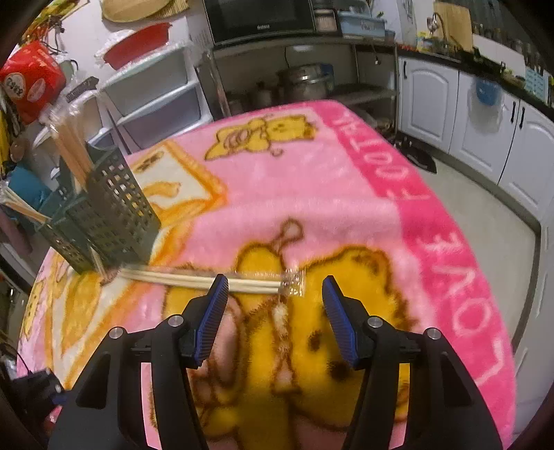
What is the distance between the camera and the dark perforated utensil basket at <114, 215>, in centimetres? It's roughly 16.6cm from the lens.
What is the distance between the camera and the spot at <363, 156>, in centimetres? It's roughly 26.2cm from the lens.
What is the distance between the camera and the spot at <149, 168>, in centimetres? It's roughly 40.1cm from the lens.
